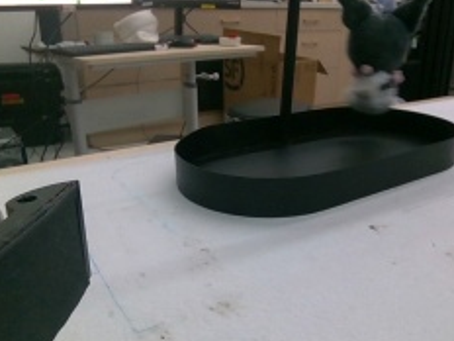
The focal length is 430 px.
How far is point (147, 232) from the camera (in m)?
0.282
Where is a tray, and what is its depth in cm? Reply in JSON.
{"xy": [294, 163], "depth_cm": 40.6}
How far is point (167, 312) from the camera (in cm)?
20.7
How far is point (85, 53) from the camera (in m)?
1.423
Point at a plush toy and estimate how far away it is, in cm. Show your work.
Pixel: (382, 32)
Opposite edges: (381, 113), (384, 13)
Size in pixels = √((384 - 381)² + (113 - 13)²) = 100 px
True size ≈ 10.0 cm
Distance = focal length × true size / size in pixels = 430 × 10.0 / 100 = 43.0 cm
